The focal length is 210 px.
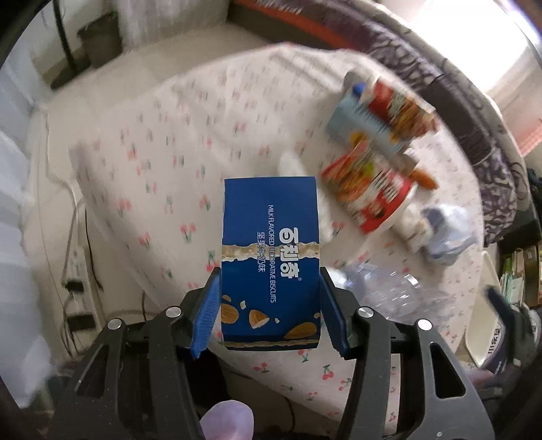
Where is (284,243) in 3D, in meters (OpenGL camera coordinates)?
(0.007, -0.012, -0.109)

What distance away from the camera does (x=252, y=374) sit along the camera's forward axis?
152mm

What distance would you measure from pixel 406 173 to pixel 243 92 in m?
0.233

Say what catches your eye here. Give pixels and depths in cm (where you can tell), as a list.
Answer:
- dark patterned blanket (457, 102)
- cherry-print cloth (163, 169): 19.0 cm
- pale blue crumpled bag (447, 234): 18.3 cm
- clear plastic bottle (390, 288)
- blue biscuit box (270, 257): 10.8 cm
- blue package (271, 310): 10.2 cm

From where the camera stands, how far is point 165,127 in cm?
20.5

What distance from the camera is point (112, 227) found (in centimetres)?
16.1

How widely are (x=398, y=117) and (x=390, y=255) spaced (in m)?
0.161

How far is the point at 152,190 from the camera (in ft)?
0.595

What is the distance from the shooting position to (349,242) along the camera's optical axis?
0.211 m

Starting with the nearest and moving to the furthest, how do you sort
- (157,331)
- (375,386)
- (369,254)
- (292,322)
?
(375,386)
(157,331)
(292,322)
(369,254)

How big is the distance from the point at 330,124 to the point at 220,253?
7.60 inches

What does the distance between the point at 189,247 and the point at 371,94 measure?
0.788 ft

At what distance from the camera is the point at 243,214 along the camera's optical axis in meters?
0.114

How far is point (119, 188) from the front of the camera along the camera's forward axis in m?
0.173

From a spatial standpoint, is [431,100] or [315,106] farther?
[431,100]

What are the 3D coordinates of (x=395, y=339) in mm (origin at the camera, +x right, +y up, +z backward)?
(49, -46, -61)

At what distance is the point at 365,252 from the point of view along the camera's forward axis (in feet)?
0.696

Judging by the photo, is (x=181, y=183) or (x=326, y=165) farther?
(x=326, y=165)
